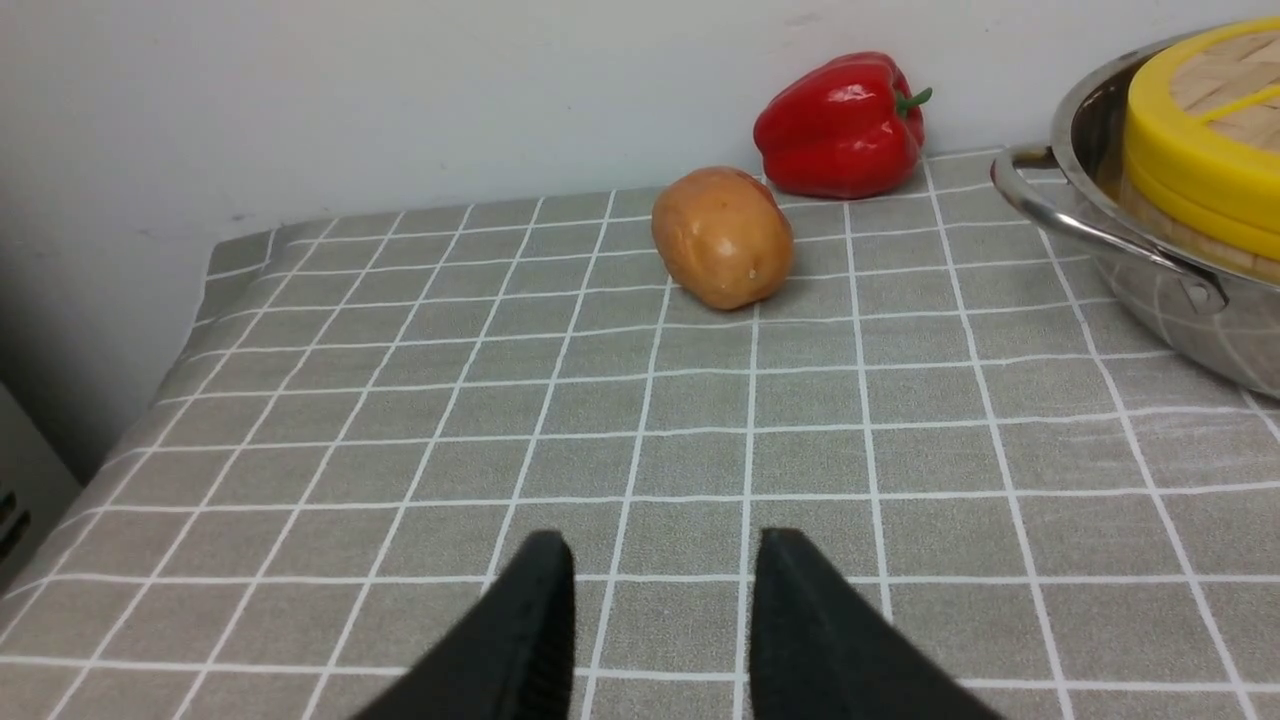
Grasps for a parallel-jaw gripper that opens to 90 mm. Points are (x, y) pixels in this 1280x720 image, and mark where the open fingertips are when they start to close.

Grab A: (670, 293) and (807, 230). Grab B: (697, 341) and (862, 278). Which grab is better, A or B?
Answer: A

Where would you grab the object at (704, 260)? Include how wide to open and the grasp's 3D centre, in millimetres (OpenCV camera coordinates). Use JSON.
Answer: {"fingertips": [[651, 282], [807, 229]], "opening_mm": 83, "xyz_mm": [42, -56, 436]}

